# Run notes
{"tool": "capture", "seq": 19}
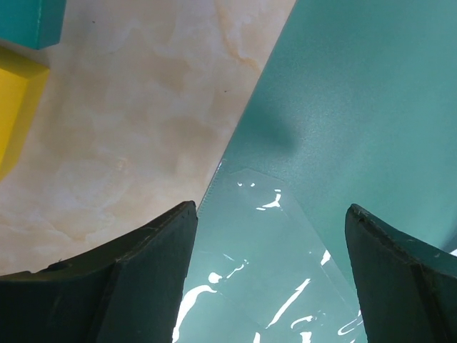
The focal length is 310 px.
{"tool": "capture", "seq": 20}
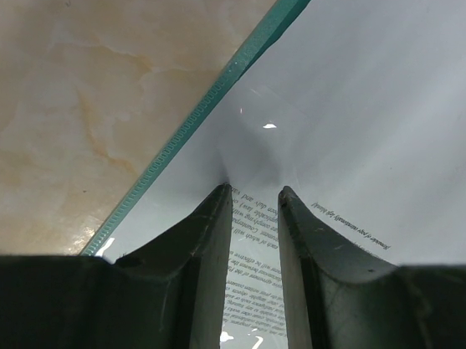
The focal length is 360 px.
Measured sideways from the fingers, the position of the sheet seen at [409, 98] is 7 centimetres right.
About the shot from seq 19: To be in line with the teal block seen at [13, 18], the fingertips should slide 8 centimetres left.
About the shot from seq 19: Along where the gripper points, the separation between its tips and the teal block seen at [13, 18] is 2 centimetres.
